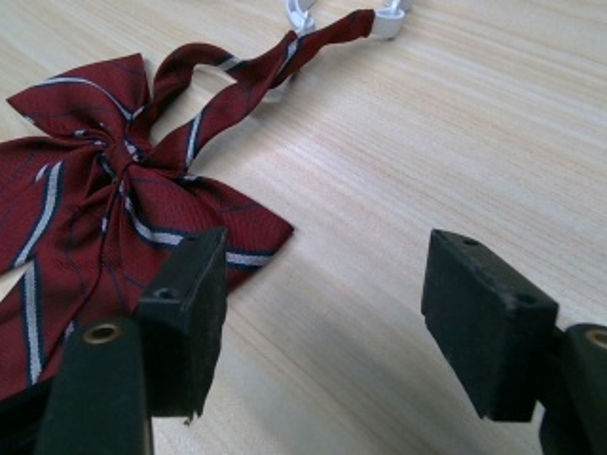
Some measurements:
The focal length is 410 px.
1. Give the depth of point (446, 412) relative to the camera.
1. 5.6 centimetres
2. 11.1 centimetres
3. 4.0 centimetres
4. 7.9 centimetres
2
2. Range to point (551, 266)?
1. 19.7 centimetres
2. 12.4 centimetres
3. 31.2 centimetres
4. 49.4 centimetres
2
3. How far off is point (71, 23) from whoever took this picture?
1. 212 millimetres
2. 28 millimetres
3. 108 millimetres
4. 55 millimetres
1
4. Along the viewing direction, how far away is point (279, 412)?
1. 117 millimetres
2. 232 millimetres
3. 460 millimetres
1
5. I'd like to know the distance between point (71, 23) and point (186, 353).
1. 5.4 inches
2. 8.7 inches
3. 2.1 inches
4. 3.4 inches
2
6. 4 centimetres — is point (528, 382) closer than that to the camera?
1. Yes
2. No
2
